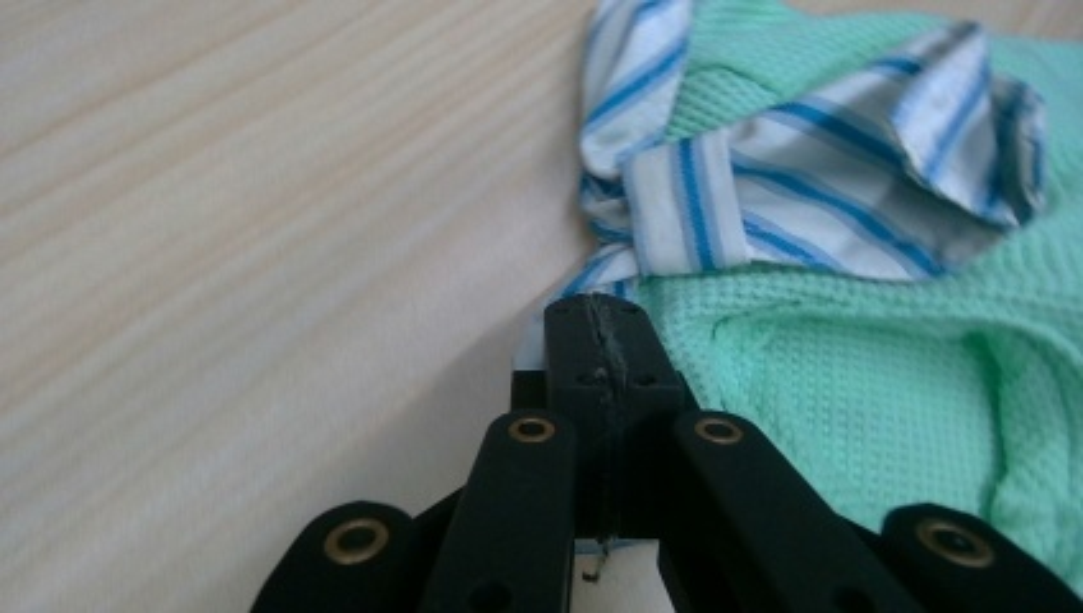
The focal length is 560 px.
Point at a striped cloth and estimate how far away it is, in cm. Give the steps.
Pixel: (869, 182)
Endpoints: (581, 148), (1040, 148)
Span in the image = 1040 - 581 = 459 px
Physical span ≈ 9.4 cm
Depth = focal length * physical span / span in the image = 560 * 9.4 / 459 = 11.5 cm
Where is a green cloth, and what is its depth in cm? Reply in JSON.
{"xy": [908, 381], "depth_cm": 10.3}
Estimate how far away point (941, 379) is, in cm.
10.4
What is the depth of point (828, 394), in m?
0.099
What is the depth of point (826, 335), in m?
0.104
